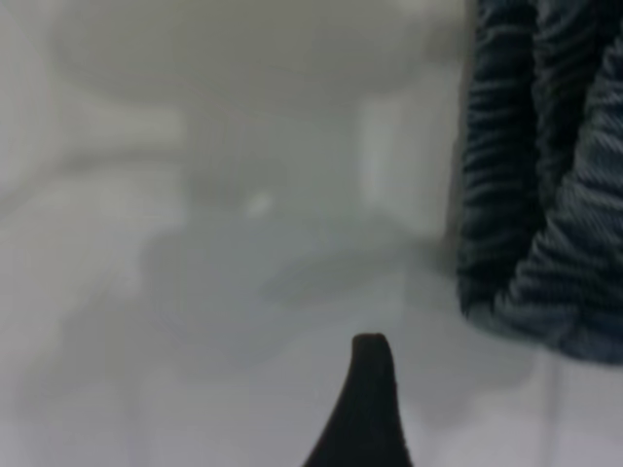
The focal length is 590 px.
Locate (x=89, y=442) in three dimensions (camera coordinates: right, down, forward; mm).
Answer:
(-58, 51, 153)

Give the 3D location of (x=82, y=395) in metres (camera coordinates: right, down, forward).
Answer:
(-0.060, 0.039, 0.152)

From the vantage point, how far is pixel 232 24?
0.488 ft

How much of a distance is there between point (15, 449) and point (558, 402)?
5.66 inches

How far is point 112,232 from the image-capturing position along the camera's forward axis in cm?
15.0

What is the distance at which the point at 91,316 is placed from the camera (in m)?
0.151

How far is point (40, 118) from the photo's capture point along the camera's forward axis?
5.73 inches

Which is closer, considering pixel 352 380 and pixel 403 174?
pixel 352 380

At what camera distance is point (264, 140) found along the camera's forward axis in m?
0.152

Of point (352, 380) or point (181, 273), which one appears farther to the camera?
point (181, 273)

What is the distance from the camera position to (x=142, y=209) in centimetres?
15.0

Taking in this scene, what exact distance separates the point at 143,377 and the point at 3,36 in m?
0.090

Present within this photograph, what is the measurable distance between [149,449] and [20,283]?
53 mm

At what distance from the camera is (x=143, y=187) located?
0.150 meters

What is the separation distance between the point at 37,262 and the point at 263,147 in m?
0.062

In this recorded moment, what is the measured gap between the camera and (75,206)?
0.486 ft

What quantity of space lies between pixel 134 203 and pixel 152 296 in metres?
0.024

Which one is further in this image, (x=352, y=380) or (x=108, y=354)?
(x=108, y=354)

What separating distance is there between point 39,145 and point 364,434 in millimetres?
107

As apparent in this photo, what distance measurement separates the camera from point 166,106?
0.489 ft

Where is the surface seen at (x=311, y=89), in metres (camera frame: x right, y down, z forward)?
(-0.002, -0.039, 0.152)
